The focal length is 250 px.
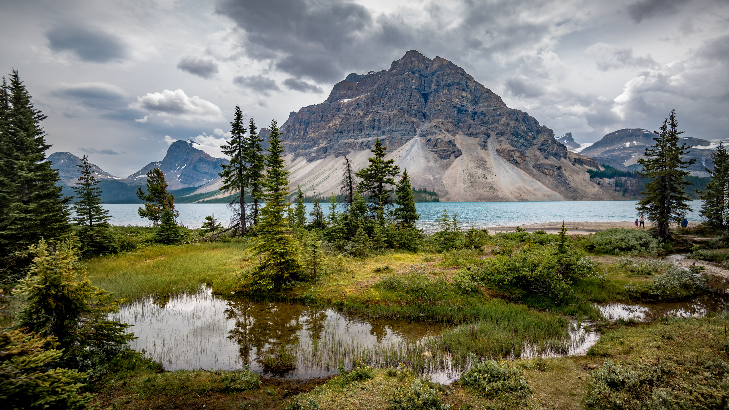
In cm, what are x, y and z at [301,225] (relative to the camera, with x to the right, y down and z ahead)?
(-707, 235, 2856)

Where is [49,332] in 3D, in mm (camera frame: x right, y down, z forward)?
(-6718, 2727, 5426)

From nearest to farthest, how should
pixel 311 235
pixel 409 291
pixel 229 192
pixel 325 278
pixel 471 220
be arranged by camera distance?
pixel 409 291 → pixel 325 278 → pixel 311 235 → pixel 229 192 → pixel 471 220

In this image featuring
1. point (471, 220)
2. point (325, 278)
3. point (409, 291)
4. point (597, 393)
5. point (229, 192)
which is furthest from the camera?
point (471, 220)

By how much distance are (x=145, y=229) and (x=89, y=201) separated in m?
19.6

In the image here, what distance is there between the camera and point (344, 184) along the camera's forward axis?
26.1 meters

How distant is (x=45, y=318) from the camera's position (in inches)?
217

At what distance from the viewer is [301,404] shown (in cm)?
554

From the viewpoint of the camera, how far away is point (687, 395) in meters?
4.84

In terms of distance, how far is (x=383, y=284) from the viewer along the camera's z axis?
13656mm

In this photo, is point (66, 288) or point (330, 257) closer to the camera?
point (66, 288)

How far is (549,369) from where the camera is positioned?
6.82m

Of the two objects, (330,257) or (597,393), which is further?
(330,257)

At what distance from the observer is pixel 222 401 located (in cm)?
582

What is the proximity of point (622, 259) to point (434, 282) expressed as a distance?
542 inches

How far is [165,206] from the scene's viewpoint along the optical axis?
42125mm

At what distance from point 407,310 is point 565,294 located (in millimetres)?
7814

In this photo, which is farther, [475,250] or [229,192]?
[229,192]

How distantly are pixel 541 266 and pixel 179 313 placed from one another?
1720 centimetres

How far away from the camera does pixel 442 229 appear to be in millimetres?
48906

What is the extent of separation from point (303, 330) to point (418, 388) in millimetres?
5776

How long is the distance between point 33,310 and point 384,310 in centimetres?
1033

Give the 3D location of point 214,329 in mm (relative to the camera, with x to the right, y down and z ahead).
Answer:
(-5996, 4952, 10148)
